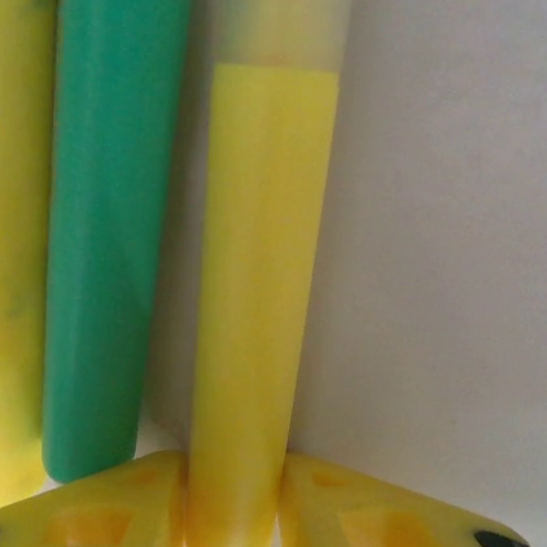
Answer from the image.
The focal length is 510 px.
### How far do I shift left or right to line up with the yellow pen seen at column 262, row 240 (cm)? Format: JSON Positive means left.
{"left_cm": -0.3}

